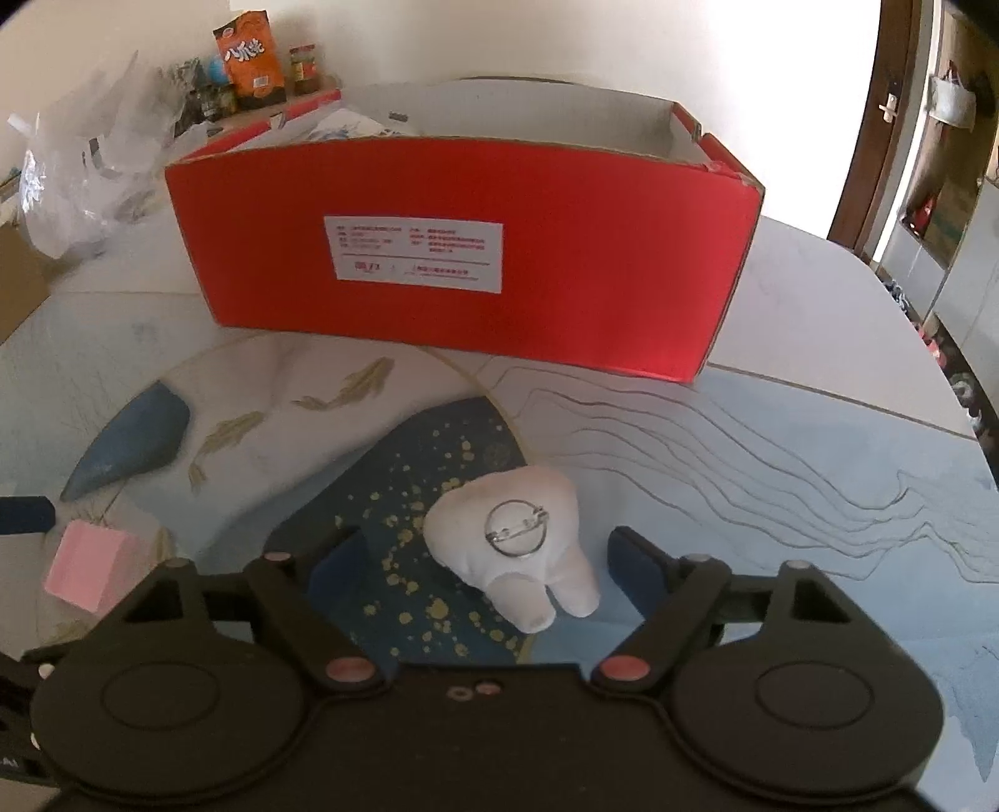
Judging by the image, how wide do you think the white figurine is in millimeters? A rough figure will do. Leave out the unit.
42

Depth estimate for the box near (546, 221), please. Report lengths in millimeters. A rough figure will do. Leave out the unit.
166

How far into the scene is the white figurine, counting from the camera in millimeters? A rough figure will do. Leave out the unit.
139

